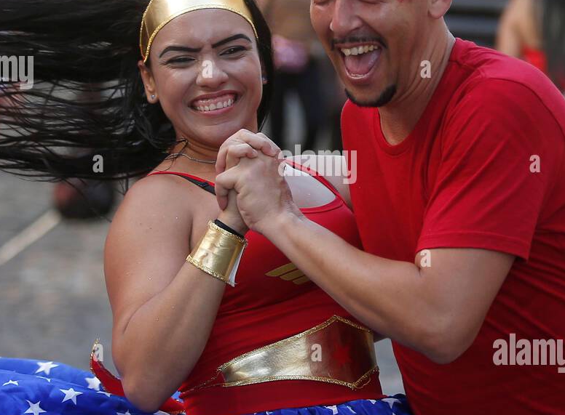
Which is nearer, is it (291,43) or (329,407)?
(329,407)

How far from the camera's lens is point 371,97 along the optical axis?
2.38m

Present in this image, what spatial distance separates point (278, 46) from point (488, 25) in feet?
6.34

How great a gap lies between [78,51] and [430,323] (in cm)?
133

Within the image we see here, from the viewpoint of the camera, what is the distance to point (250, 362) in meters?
2.56

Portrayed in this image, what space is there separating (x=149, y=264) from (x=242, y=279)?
207mm

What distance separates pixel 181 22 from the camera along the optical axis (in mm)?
2714

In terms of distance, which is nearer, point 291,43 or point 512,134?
point 512,134

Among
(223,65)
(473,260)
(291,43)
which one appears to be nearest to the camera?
(473,260)

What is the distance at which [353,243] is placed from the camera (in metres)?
2.77

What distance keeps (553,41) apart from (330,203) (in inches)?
105

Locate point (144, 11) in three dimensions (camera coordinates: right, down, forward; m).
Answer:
(-0.33, -0.47, 2.89)

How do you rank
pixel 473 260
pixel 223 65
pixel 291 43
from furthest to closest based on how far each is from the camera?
pixel 291 43
pixel 223 65
pixel 473 260

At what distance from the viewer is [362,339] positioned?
270 centimetres

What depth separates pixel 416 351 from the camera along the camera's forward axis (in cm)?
243

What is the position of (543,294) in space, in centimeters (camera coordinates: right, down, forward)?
(51, 17, 234)

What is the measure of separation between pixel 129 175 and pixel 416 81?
38.5 inches

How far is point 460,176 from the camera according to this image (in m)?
2.24

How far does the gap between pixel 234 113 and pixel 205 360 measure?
22.3 inches

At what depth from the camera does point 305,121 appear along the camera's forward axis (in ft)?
32.1

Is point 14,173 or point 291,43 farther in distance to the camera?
point 291,43

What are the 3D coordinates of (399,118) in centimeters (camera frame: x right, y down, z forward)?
(24, -18, 246)

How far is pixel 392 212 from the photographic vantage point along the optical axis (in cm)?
248
